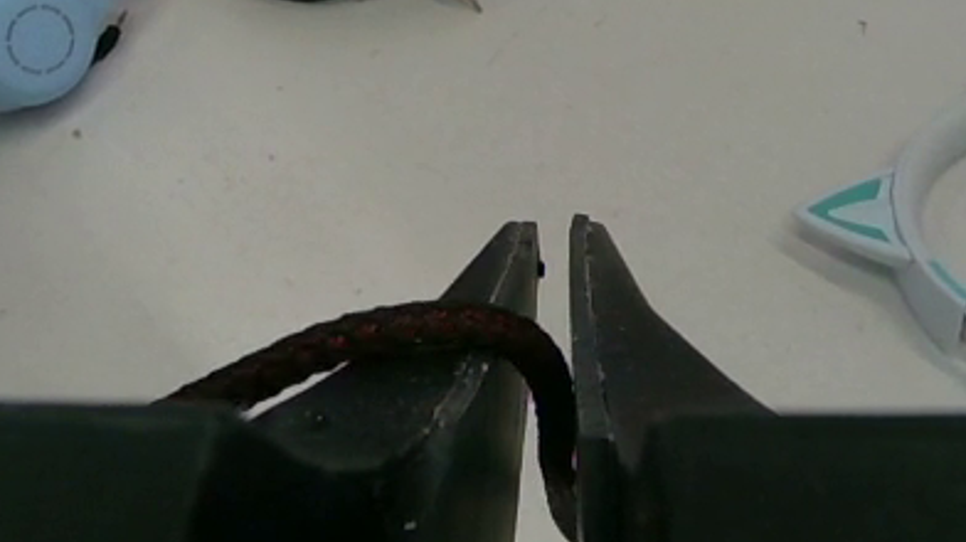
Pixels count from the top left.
1. If the gripper moved a little to the left in this view, would it get closer to the ringed ear cup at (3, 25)?
Yes.
2. Would a sideways shift to the camera's left take the gripper away from or toward the ringed ear cup?
Toward.
